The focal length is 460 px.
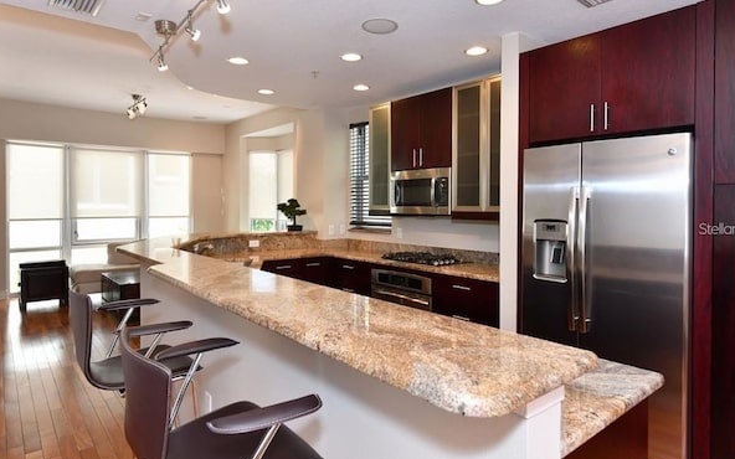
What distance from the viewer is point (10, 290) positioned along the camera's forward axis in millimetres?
6888

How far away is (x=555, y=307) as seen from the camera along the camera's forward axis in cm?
279

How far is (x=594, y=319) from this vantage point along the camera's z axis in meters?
2.60

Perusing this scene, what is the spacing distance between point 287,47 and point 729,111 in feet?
8.62

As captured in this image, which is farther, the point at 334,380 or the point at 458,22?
the point at 458,22

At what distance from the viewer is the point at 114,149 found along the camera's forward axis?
7.63 m

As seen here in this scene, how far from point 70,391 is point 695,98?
4.45 m

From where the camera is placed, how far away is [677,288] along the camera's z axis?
2342 millimetres

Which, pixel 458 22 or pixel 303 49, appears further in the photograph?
pixel 303 49

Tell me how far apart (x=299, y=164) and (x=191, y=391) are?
13.2ft

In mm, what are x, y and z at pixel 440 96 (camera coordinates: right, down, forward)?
(625, -1148, 3991)

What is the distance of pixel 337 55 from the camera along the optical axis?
343 centimetres

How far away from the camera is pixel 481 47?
3238mm

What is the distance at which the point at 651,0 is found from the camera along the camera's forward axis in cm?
248

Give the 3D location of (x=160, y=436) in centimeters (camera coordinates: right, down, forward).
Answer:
(-46, 46, 104)

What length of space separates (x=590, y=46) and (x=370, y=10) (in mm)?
1297

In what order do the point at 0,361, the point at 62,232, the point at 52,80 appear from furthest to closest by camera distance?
the point at 62,232, the point at 52,80, the point at 0,361

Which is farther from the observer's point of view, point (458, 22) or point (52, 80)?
point (52, 80)

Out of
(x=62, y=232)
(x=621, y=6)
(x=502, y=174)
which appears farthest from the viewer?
(x=62, y=232)

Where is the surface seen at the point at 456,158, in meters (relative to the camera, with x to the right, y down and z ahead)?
(0.74, -0.60, 3.89)

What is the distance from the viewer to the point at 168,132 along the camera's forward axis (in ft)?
26.1

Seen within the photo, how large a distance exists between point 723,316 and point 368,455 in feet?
6.71

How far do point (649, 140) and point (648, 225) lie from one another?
44cm
